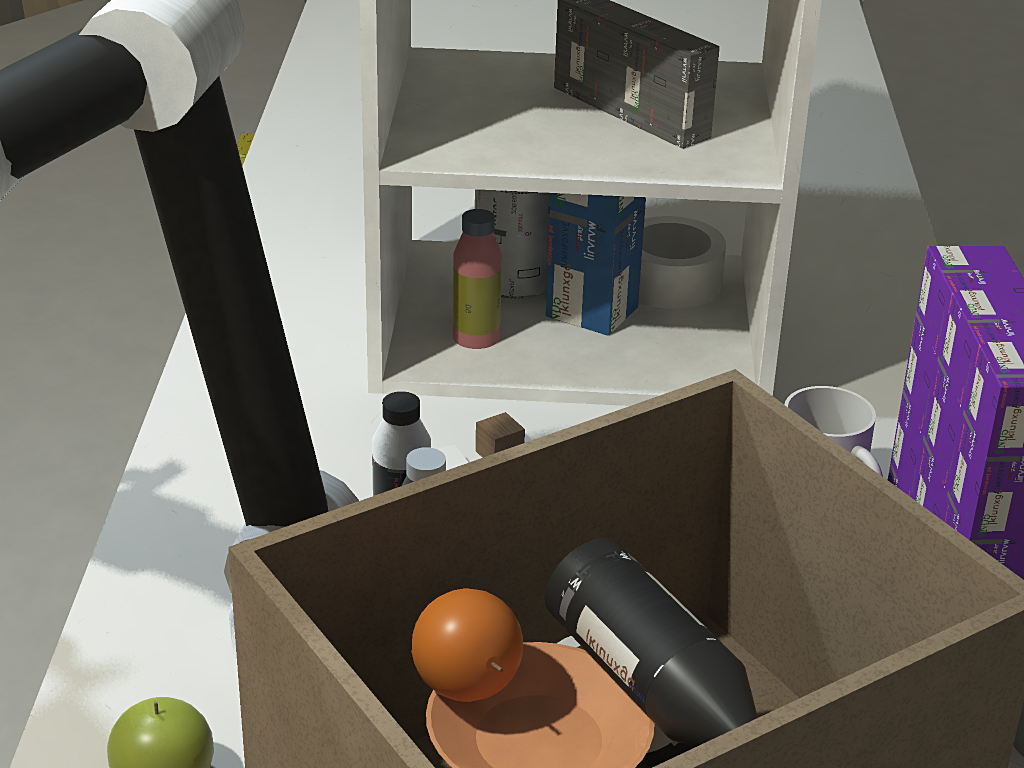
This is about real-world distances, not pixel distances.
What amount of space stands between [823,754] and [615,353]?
720 mm

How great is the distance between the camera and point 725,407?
129.5 cm

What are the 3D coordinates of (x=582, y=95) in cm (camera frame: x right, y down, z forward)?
(6.5, -26.6, 166.5)

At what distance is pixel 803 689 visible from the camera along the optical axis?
51.96 inches

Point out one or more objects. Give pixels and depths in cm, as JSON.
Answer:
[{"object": "box", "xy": [637, 69], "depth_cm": 159.7}]

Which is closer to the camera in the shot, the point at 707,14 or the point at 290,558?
the point at 290,558

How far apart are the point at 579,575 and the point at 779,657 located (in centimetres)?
26.2

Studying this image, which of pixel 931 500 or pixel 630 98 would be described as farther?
pixel 630 98

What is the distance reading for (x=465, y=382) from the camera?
1656 millimetres

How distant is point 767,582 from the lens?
1.320 meters

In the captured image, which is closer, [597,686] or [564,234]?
[597,686]

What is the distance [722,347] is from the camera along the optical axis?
171.9 centimetres

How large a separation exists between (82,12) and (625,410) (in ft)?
11.780

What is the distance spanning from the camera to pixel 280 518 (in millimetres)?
1270

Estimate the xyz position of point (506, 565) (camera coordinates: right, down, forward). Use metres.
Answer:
(-0.004, 0.125, 1.245)

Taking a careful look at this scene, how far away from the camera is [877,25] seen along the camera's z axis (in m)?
4.578

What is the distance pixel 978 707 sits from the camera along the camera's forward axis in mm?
1107

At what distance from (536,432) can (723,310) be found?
27.3 cm
